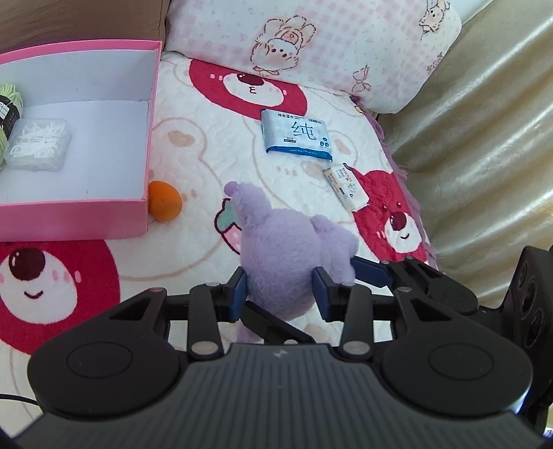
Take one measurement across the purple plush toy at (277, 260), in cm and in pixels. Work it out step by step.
True size ≈ 5.9 cm
Edges: (258, 304), (299, 212)
Size in the image = √((299 - 258)² + (304 - 212)²) = 101 px
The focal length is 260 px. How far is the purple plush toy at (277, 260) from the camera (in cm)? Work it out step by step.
Depth = focal length × true size / size in the image = 260 × 5.9 / 101 = 15.2 cm
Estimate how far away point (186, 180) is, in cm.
30.5
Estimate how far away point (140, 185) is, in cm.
27.1
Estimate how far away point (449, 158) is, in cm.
66.0
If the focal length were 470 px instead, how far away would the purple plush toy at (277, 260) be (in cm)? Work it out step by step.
Depth = focal length × true size / size in the image = 470 × 5.9 / 101 = 27.5 cm
